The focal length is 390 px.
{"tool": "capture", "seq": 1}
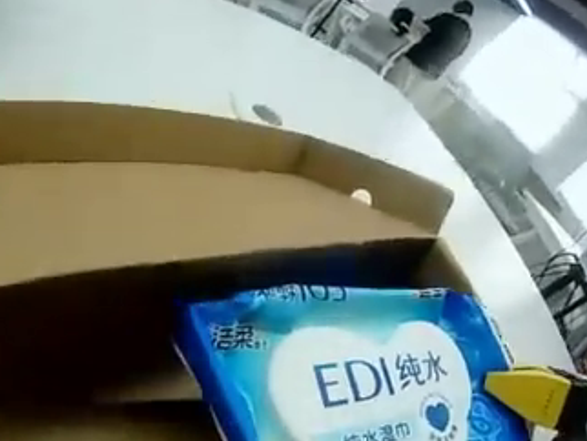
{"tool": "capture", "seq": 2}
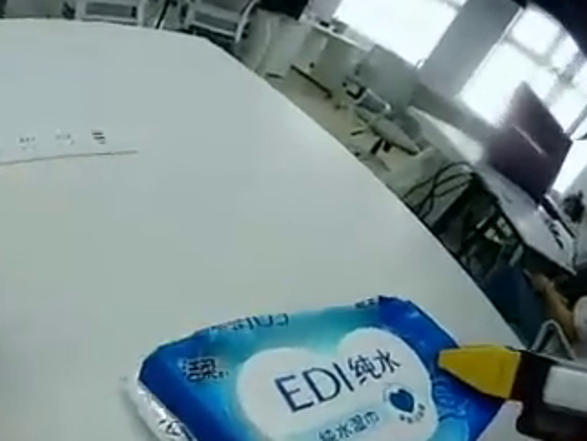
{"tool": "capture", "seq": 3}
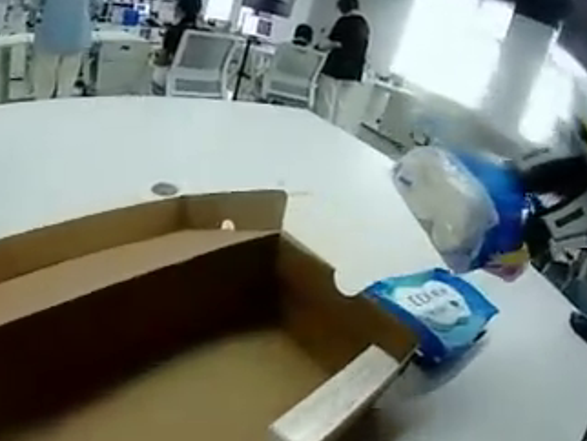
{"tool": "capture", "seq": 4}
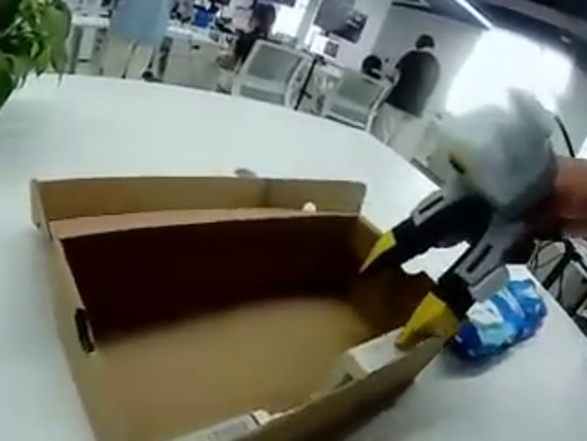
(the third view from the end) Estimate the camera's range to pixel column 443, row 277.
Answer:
~54.8 cm
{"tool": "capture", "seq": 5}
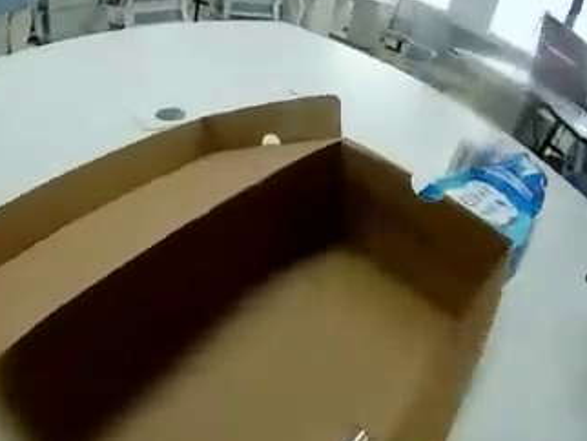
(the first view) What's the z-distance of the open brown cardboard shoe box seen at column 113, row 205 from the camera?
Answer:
~15.6 cm
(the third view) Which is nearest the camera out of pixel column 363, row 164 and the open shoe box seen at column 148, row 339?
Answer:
the open shoe box seen at column 148, row 339
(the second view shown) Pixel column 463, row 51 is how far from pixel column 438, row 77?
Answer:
~44.0 cm
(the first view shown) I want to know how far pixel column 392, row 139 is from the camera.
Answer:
~70.5 cm
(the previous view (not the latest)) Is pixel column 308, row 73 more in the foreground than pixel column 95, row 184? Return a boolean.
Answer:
false
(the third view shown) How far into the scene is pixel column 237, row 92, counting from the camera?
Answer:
~372.1 cm
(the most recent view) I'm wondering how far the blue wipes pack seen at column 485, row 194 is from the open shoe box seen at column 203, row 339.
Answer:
~34.3 cm
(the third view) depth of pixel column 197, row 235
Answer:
~36.1 cm
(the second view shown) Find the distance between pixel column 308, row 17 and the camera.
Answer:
~348.0 cm
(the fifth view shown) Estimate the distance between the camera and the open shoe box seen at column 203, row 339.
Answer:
~23.1 cm
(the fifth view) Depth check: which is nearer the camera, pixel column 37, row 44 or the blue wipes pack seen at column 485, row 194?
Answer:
the blue wipes pack seen at column 485, row 194
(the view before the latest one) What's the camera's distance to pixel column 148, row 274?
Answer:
~26.2 cm
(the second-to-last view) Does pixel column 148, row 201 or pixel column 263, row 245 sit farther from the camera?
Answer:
pixel column 148, row 201
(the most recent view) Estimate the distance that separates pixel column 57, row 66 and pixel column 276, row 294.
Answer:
~64.1 cm
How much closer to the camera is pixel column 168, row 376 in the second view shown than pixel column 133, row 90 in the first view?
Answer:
21.9 cm
